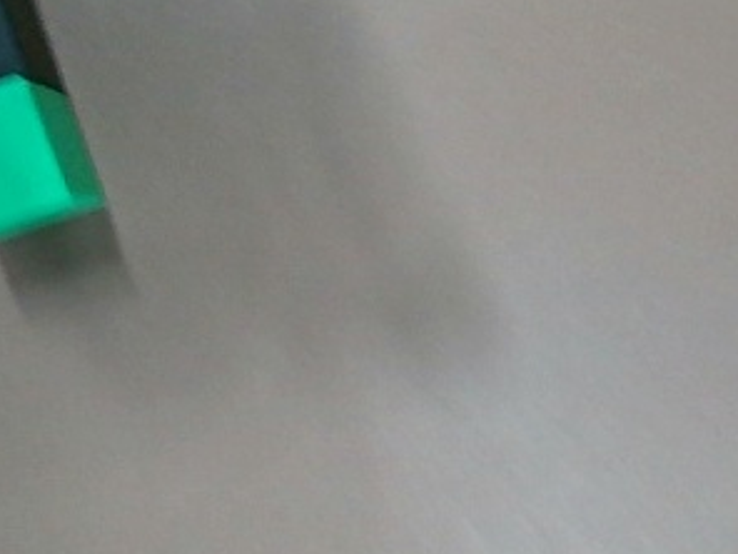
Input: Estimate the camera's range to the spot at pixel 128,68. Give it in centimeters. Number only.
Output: 30.3
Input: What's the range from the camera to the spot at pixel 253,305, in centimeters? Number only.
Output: 30.6
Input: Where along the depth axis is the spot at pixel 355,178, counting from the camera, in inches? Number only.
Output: 12.0
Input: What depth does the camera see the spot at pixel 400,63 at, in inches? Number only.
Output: 11.9
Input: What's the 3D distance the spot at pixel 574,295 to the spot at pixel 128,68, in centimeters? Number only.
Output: 15.3
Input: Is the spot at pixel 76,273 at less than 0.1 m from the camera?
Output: No
